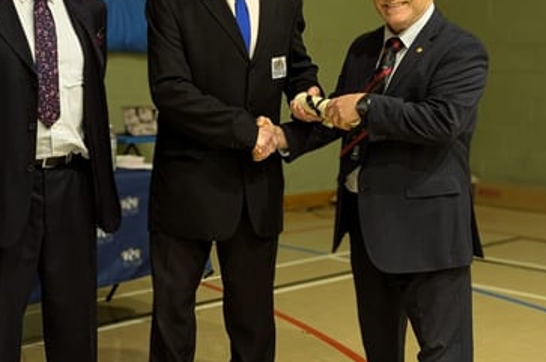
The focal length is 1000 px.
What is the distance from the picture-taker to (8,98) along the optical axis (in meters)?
2.93

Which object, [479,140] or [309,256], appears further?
[479,140]

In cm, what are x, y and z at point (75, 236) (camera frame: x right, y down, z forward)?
(-62, 17, 313)

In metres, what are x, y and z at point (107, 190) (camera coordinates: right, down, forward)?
(-0.52, 0.03, 3.16)

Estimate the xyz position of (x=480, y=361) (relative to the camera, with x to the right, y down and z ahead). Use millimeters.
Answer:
(841, 732, 4097)

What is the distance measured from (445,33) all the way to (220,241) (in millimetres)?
904

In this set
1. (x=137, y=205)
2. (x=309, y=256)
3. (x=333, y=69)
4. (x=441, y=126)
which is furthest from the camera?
(x=333, y=69)

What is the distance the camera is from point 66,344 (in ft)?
10.5

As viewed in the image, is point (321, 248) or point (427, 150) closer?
point (427, 150)

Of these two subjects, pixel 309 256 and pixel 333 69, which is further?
pixel 333 69

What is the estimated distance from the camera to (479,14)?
8.99 meters

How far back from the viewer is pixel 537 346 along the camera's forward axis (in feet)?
14.2

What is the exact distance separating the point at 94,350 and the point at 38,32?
1.04m

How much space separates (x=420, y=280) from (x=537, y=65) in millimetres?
6228

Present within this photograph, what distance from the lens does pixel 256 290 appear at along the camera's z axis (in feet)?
10.3

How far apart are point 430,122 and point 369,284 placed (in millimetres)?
625

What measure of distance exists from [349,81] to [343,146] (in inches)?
7.8

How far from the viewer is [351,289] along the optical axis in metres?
5.38

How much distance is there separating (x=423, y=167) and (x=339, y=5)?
19.8 feet

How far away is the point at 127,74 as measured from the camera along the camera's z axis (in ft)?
23.3

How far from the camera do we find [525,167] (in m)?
8.77

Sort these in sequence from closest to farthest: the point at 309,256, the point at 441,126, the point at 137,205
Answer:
the point at 441,126 → the point at 137,205 → the point at 309,256

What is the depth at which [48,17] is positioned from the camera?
3.04 m
